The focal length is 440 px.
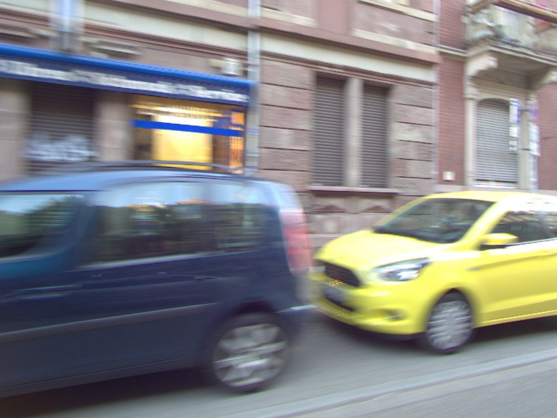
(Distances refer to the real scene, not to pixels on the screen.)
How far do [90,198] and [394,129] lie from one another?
6936 millimetres

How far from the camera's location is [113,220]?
3.08 m

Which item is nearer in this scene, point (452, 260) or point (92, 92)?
point (452, 260)

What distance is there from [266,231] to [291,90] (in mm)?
4702

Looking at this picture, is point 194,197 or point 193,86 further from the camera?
point 193,86

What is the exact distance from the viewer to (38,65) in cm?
578

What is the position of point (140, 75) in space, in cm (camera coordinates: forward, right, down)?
(643, -207, -191)

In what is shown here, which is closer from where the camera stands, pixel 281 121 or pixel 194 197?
pixel 194 197

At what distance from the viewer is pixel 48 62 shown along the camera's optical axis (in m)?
5.87

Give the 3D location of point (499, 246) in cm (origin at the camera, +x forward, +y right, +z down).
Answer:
(454, 224, 36)

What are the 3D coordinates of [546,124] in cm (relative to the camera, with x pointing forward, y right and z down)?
(1112, 672, -206)

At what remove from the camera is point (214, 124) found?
23.6ft

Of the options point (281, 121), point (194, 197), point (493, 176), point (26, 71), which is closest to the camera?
point (194, 197)

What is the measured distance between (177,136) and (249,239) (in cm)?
481

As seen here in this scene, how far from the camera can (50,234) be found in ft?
9.13

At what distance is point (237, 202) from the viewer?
15.1ft

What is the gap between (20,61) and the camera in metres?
5.68

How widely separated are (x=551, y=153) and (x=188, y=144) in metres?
9.28

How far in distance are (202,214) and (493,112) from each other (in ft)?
31.4

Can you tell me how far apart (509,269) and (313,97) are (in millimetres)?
4640

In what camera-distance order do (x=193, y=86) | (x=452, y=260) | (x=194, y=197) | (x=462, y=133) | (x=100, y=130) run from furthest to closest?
1. (x=462, y=133)
2. (x=193, y=86)
3. (x=100, y=130)
4. (x=452, y=260)
5. (x=194, y=197)

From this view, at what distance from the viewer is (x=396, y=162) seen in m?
8.68

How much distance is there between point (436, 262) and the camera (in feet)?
13.8
